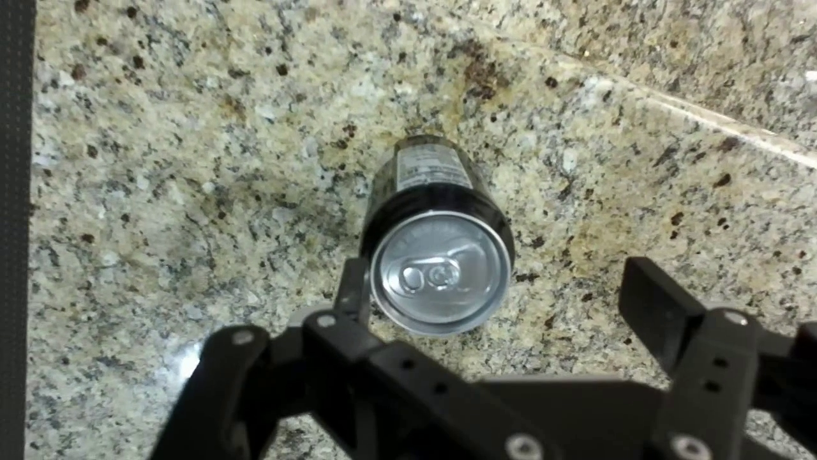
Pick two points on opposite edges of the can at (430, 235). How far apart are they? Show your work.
Real size ≈ 6.3 cm
Edge pixels: (364, 222), (514, 252)
Size in the image = √((514 - 364)² + (252 - 222)²) = 153 px
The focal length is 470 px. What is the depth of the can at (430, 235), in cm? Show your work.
Depth = focal length · real size / size in the image = 470 · 6.3 / 153 = 19.4 cm
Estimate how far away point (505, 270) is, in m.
0.192
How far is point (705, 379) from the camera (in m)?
0.088
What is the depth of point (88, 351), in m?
0.334
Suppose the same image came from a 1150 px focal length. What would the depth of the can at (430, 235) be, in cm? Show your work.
Depth = focal length · real size / size in the image = 1150 · 6.3 / 153 = 47.4 cm
